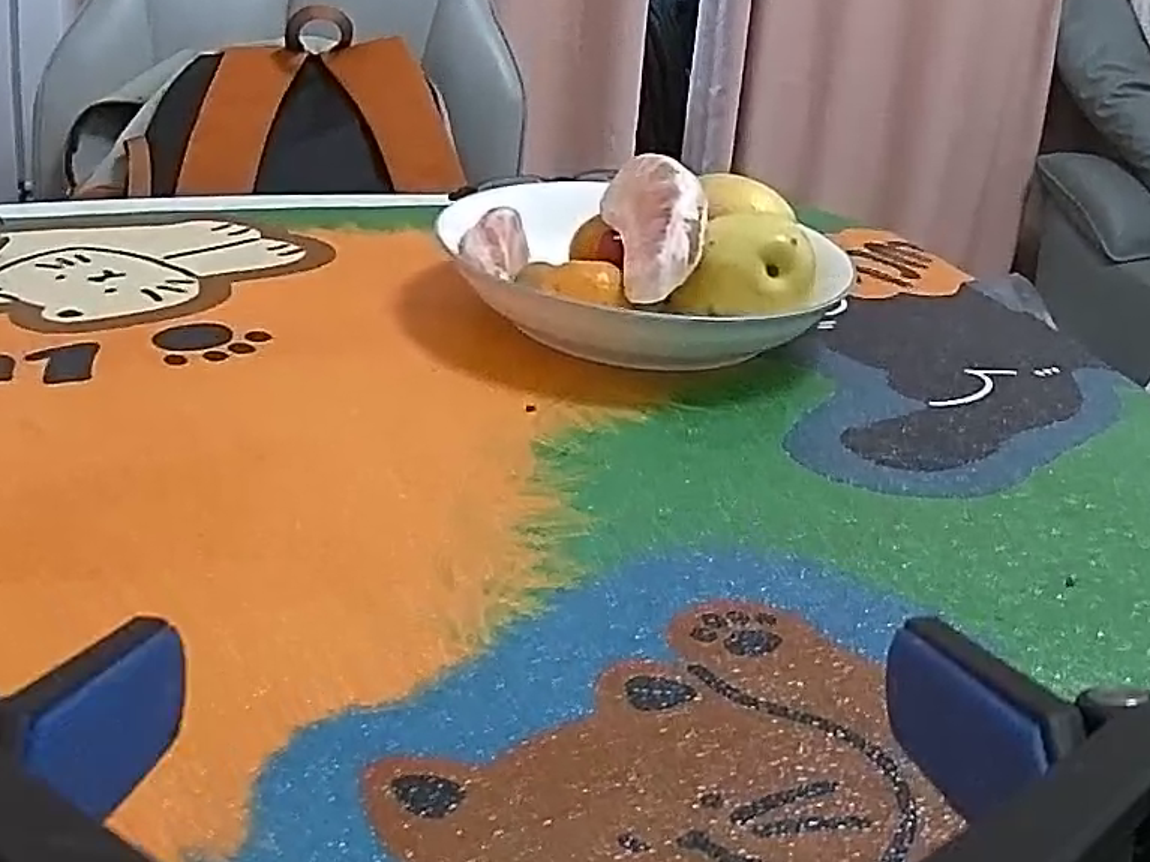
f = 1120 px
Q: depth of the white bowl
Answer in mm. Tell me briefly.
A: The distance from the camera to the white bowl is 457mm.
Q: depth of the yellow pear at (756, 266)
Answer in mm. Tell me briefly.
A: The distance from the camera to the yellow pear at (756, 266) is 465mm.
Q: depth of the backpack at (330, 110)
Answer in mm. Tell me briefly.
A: The distance from the camera to the backpack at (330, 110) is 950mm.
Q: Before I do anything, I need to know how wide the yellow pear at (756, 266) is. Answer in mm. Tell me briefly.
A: A gripper closing on the yellow pear at (756, 266) needs an opening of about 51mm.
